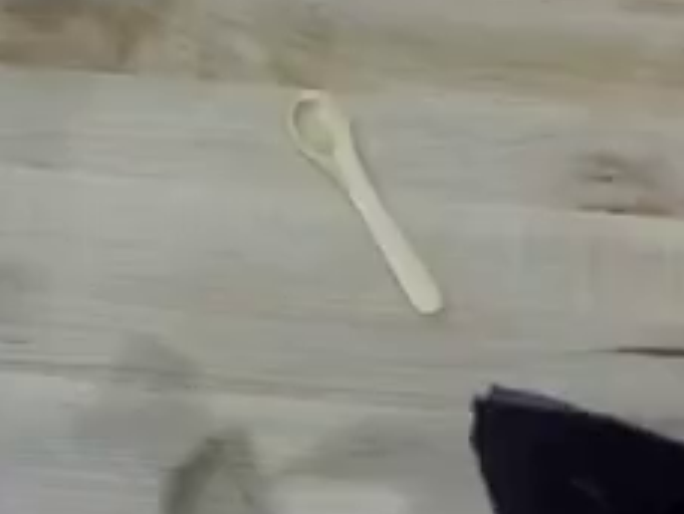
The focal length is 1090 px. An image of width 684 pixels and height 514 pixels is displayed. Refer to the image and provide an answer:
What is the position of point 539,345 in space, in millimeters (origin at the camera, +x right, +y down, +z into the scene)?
(82, 38, 474)

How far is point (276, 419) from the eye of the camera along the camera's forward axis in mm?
459

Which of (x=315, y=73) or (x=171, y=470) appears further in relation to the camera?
(x=315, y=73)

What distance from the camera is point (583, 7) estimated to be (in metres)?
0.51

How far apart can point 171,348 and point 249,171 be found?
84 millimetres

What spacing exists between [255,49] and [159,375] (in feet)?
0.49

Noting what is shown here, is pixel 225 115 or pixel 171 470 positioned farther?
pixel 225 115

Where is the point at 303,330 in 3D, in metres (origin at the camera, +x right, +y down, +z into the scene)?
(-0.017, 0.032, 0.467)

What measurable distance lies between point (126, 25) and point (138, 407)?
0.561 ft

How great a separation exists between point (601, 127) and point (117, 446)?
0.823 ft

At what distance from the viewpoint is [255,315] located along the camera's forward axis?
18.38 inches

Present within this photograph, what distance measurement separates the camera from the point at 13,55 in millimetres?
482

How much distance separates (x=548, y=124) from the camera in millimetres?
494

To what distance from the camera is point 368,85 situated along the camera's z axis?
491mm

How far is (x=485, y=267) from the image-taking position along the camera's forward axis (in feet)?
1.57

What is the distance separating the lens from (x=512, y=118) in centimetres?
49.4

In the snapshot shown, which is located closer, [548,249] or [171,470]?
[171,470]

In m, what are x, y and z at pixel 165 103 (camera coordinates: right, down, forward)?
(-0.078, -0.068, 0.483)

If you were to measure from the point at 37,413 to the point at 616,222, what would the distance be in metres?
0.26

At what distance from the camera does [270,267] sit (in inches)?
18.57

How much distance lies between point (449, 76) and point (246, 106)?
0.09 meters
